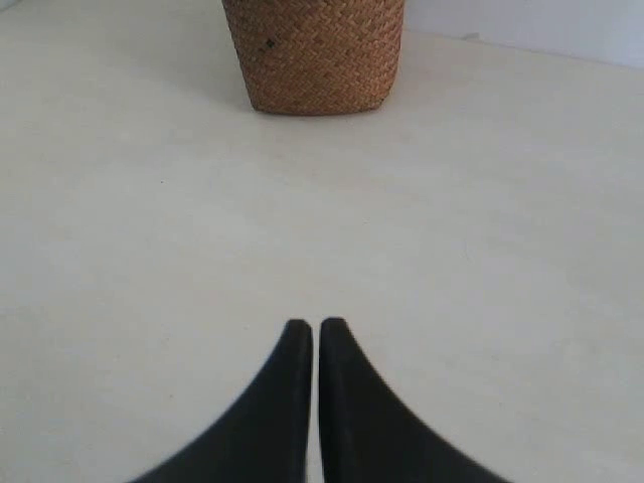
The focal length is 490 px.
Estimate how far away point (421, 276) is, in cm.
43.7
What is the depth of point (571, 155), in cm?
51.9
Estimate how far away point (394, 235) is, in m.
0.470
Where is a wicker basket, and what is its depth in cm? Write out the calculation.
Position in the image: (314, 55)
Edge pixels: (238, 57), (397, 57)
Span in the image = 397 − 238 = 159 px
Actual span ≈ 18.1 cm
Distance from the camera = focal length × actual span ÷ span in the image = 490 × 18.1 ÷ 159 = 55.8 cm
